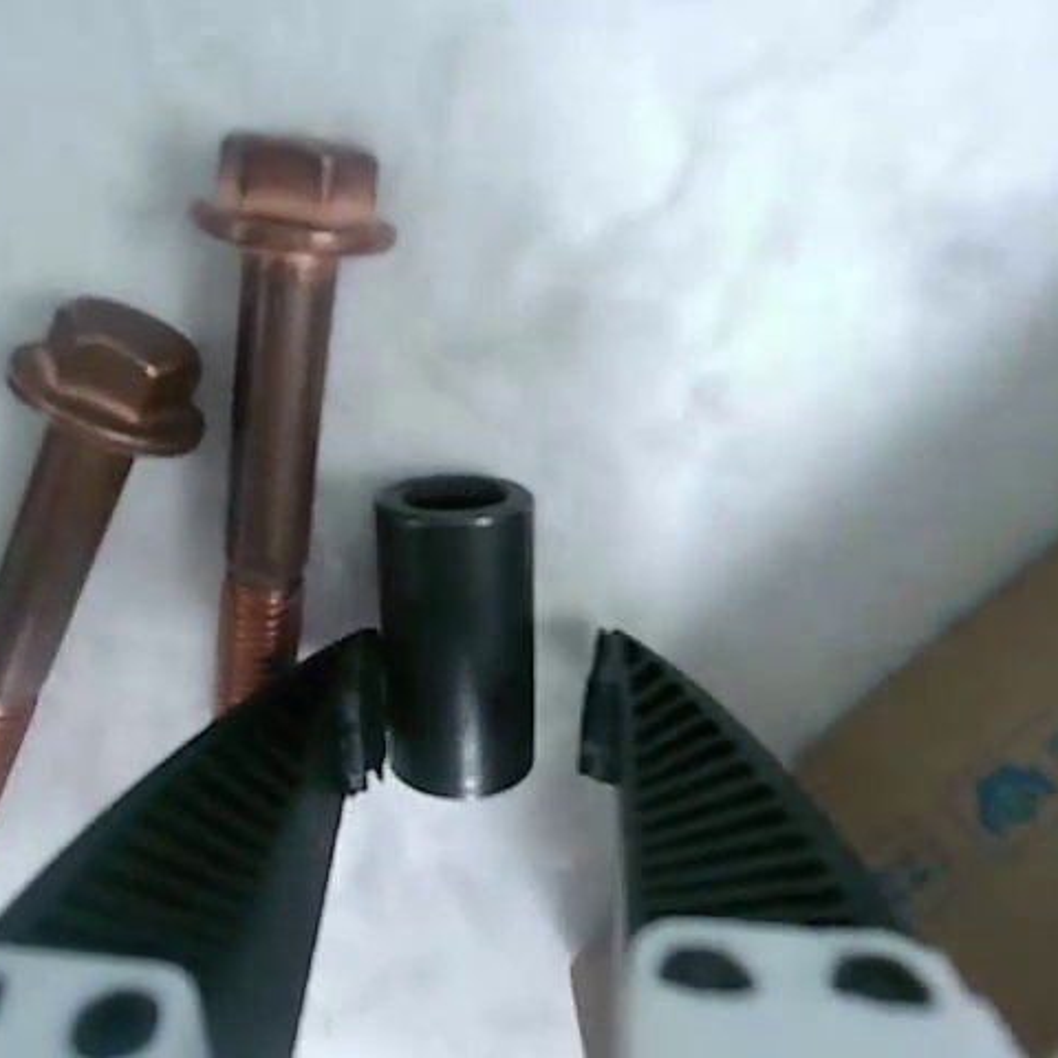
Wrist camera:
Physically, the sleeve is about 39 mm in length.
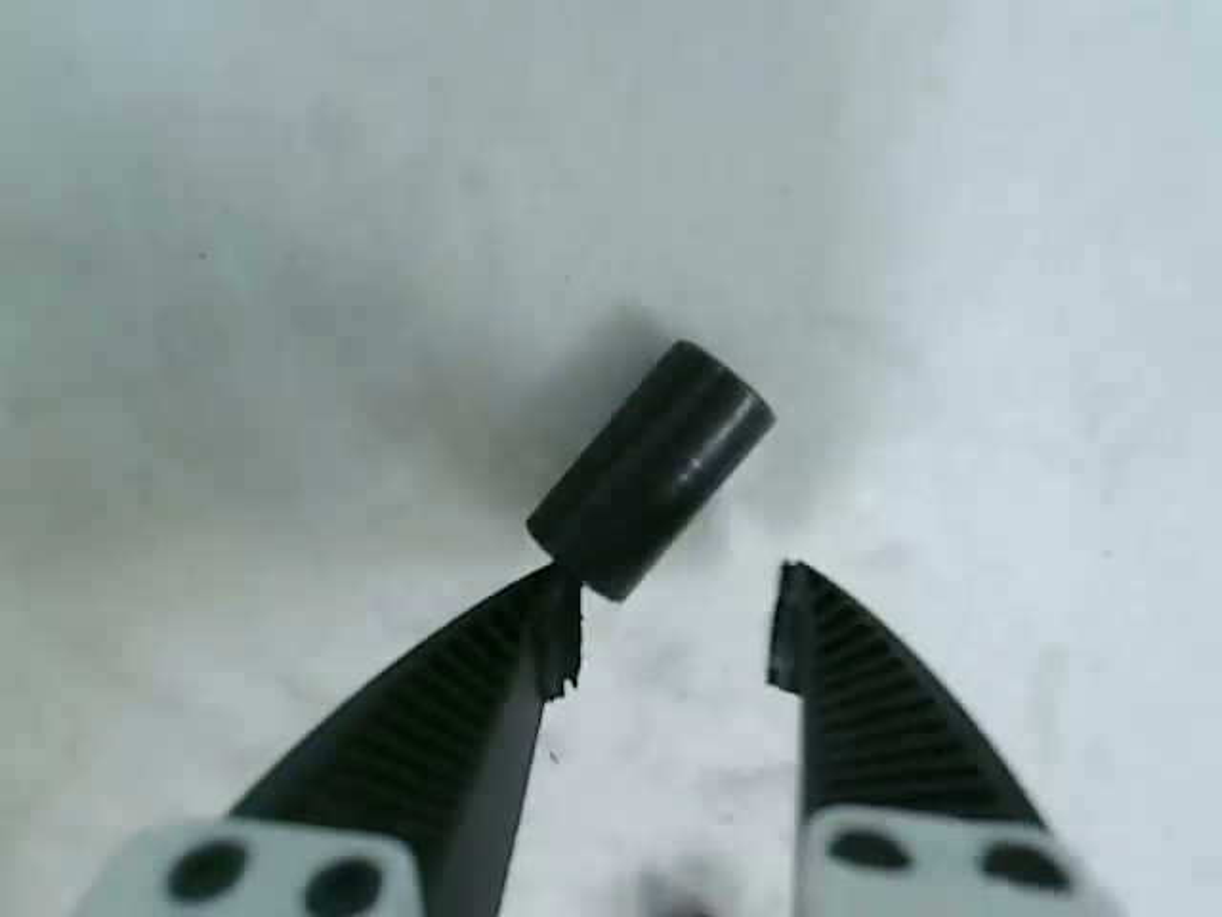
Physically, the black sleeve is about 34 mm in length.
